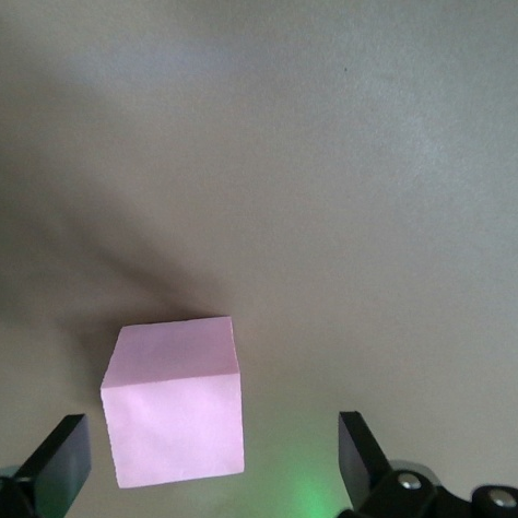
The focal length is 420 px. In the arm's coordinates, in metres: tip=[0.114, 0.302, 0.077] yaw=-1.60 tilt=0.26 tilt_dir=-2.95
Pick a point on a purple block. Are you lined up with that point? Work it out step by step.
Purple block: pixel (171, 385)
Where the gripper would land: (214, 366)
Offset right in the image ~ -0.019 m
Offset up in the image ~ -0.004 m
Image right, in the arm's axes = (cos(yaw), sin(yaw)) = (cos(-1.60), sin(-1.60)) = (-0.029, -1.000)
Image up, in the arm's axes = (-sin(yaw), cos(yaw)) = (1.000, -0.029)
Move = offset right * image right + offset up * image up = -0.019 * (-0.029, -1.000) + (-0.004) * (1.000, -0.029) = (-0.003, 0.019) m
New position = tip + move = (0.114, 0.302) + (-0.003, 0.019) = (0.111, 0.321) m
Distance to move = sqrt((-0.003)**2 + 0.019**2) = 0.019 m
Lined up (within 0.02 m)? 0.019 < 0.02, so yes
